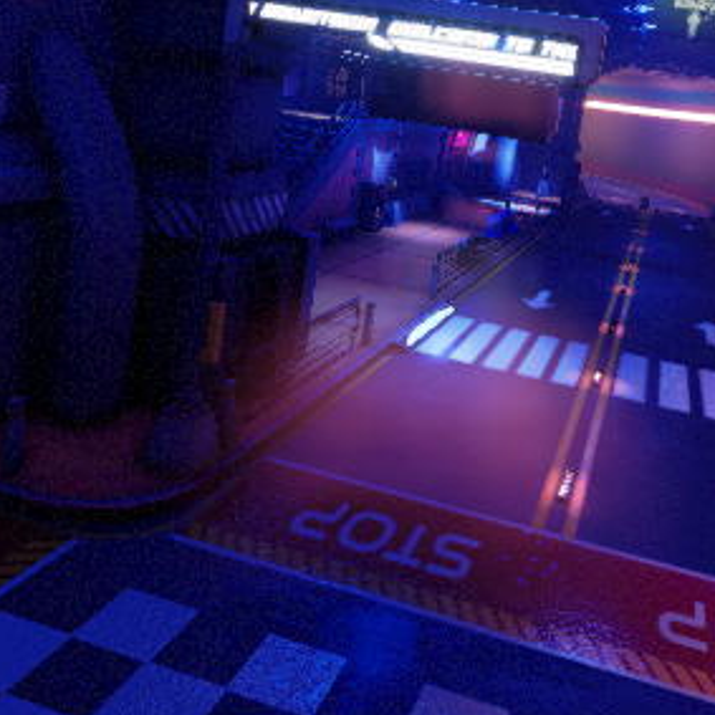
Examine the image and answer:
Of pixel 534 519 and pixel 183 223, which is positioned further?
pixel 183 223

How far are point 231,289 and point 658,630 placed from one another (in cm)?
840

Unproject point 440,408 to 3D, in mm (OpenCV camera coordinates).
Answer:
(1768, 887, 16867)

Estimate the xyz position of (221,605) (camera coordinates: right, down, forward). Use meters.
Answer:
(-1.46, 2.69, 10.56)

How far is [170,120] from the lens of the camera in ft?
48.0

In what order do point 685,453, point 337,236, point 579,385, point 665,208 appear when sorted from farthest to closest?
point 665,208 > point 337,236 > point 579,385 > point 685,453

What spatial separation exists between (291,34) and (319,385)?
22.6ft

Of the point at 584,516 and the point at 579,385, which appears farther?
the point at 579,385

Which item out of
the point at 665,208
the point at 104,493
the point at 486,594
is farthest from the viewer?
the point at 665,208

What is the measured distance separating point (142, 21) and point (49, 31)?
5.48ft

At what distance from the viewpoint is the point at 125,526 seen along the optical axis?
39.1ft

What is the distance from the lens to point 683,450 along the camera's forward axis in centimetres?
1607

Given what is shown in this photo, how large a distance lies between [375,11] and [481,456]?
8.11 metres

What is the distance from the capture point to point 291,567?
447 inches

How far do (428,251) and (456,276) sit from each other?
4.35 metres

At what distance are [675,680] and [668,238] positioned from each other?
39.7m

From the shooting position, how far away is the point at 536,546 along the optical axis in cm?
1229

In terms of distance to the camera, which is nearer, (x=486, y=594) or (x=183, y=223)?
(x=486, y=594)

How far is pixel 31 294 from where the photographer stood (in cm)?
1388

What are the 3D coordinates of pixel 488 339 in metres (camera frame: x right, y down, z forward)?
(3.57, -0.58, 21.71)

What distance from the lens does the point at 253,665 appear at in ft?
31.7

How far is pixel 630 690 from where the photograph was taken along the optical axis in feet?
31.8

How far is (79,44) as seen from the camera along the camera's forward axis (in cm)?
1336
